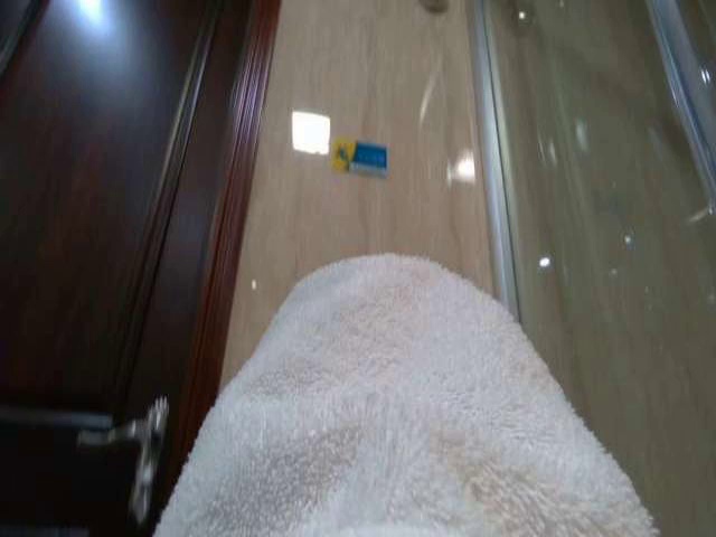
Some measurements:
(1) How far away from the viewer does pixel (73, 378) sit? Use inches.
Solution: ~24.4 inches
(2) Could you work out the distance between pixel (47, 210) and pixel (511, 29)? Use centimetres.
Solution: ~111.3 centimetres
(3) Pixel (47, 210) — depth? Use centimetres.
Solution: ~71.6 centimetres
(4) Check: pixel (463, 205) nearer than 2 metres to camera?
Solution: Yes
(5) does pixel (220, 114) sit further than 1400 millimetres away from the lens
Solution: No
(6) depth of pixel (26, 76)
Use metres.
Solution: ~0.810 metres
